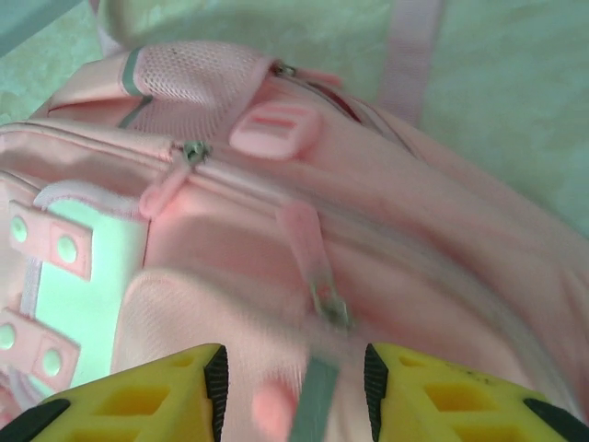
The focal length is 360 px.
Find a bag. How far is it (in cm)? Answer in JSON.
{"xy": [201, 192], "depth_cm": 15.3}
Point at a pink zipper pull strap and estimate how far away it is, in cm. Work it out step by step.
Pixel: (156, 197)
Endpoints: (141, 214), (203, 141)
Apparent span = √((203 - 141)² + (214 - 141)²) = 96 px
True span ≈ 4.2 cm
Depth = focal length × true span / apparent span = 360 × 4.2 / 96 = 15.8 cm
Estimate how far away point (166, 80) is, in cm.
19.2
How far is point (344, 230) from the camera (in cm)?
13.7
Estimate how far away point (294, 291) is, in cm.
13.5
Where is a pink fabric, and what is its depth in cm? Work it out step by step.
Pixel: (416, 17)
Endpoints: (388, 54), (430, 63)
Apparent span = √((430 - 388)² + (63 - 54)²) = 43 px
True span ≈ 2.4 cm
Depth = focal length × true span / apparent span = 360 × 2.4 / 43 = 20.1 cm
